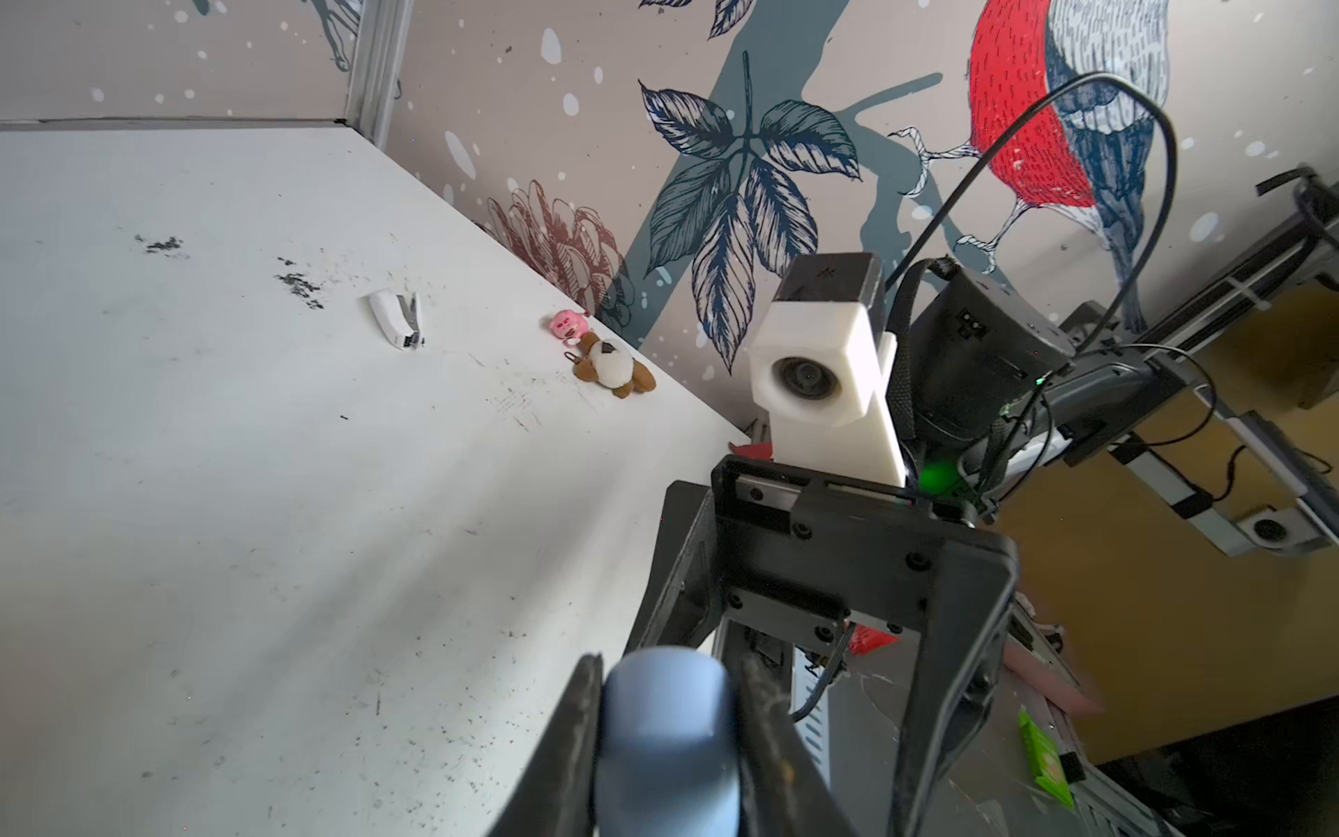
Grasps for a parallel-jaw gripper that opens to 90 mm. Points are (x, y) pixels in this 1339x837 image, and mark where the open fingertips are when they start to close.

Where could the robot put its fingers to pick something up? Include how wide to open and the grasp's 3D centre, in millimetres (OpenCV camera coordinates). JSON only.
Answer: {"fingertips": [[363, 320], [428, 326]], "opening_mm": 57, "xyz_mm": [-263, -77, 461]}

